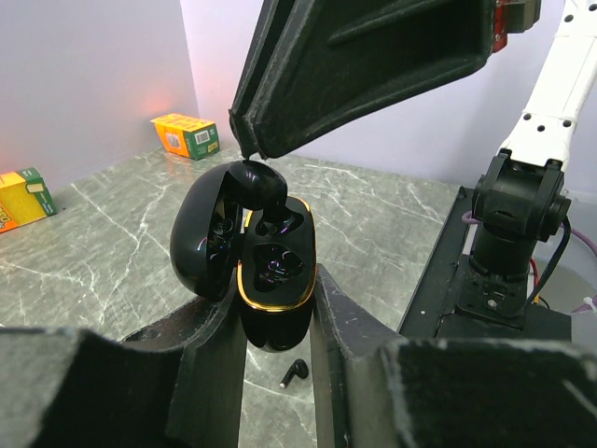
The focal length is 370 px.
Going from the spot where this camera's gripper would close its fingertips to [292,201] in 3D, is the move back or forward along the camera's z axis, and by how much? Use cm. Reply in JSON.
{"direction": "back", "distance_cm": 2.1}

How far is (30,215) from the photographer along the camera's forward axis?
2.021 feet

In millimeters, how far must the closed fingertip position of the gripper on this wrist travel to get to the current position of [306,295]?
46

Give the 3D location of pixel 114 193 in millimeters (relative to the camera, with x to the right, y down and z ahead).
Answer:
(-354, -63, 703)

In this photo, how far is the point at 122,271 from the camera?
0.502 metres

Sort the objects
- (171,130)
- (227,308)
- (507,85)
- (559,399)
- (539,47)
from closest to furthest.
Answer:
(559,399) → (227,308) → (539,47) → (507,85) → (171,130)

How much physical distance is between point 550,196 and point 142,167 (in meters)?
0.750

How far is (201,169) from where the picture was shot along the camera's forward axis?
2.570 ft

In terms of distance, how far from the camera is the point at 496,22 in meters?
0.115

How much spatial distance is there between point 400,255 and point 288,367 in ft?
0.764

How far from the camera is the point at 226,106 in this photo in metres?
0.925

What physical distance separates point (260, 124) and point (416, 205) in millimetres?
565

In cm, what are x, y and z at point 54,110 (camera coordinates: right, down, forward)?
(-46.4, -22.1, 69.0)

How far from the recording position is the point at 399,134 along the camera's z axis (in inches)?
28.88

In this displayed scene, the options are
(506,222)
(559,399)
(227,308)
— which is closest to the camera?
(559,399)

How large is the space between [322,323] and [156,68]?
911 mm

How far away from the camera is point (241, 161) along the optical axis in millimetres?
113

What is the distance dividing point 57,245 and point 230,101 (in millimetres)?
530

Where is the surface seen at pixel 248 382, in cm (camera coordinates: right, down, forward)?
(-4.7, 15.0, 35.1)

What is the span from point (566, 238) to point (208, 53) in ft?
2.680

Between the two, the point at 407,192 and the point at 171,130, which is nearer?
the point at 407,192

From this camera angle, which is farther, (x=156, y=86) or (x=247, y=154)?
(x=156, y=86)

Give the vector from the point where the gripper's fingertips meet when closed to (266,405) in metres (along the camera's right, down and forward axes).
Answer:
(-0.022, 0.145, 0.181)

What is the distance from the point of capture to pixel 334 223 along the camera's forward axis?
583 millimetres

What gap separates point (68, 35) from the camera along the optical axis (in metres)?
0.672

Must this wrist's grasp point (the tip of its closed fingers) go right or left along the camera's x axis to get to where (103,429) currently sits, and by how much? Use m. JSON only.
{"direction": "left", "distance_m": 0.017}

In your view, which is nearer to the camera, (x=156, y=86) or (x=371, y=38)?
(x=371, y=38)
